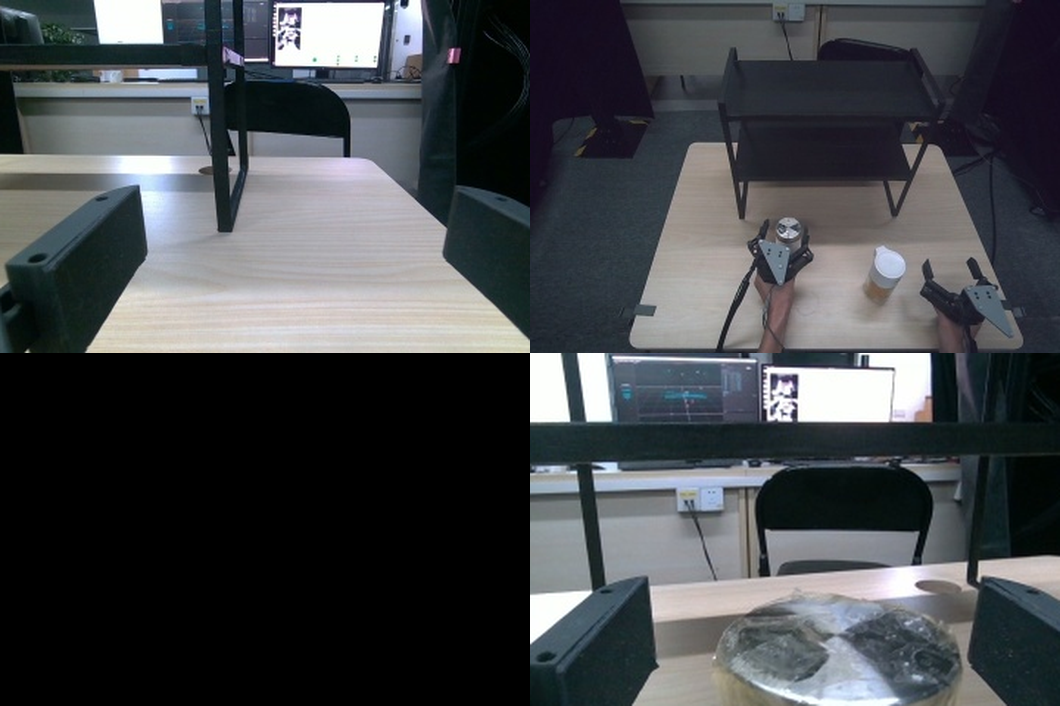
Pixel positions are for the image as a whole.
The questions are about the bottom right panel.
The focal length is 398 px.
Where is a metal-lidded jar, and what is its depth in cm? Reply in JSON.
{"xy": [838, 690], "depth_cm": 7.1}
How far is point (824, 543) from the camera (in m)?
1.543
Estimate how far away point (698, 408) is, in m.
1.708
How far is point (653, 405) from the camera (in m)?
1.655
